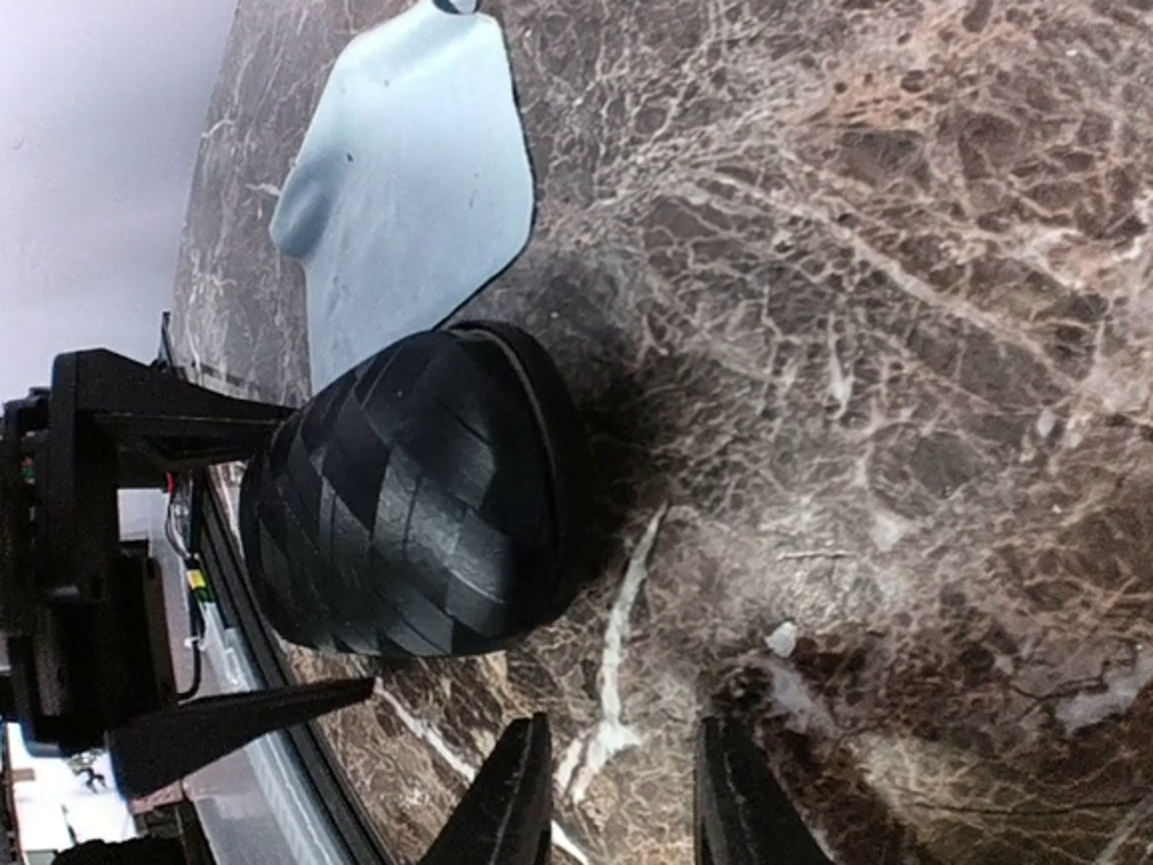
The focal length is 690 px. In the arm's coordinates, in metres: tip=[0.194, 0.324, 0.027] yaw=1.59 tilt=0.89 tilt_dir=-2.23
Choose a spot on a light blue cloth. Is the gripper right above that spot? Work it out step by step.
Light blue cloth: at (406, 198)
Where the gripper would land: (705, 709)
Gap right in the picture: about -0.106 m
Gap up in the picture: about 0.116 m
Picture right, in the arm's axes = (cos(yaw), sin(yaw)) = (cos(1.59), sin(1.59)) = (-0.019, 1.000)
Picture up, in the arm's axes = (-sin(yaw), cos(yaw)) = (-1.000, -0.019)
Move = gap right * picture right + gap up * picture up = -0.106 * (-0.019, 1.000) + 0.116 * (-1.000, -0.019) = (-0.114, -0.108) m
Target = tip + move = (0.194, 0.324) + (-0.114, -0.108) = (0.080, 0.216) m
Distance to move = sqrt((-0.114)^2 + (-0.108)^2) = 0.157 m
Lined up (within 0.02 m)? 0.157 >= 0.02, so no
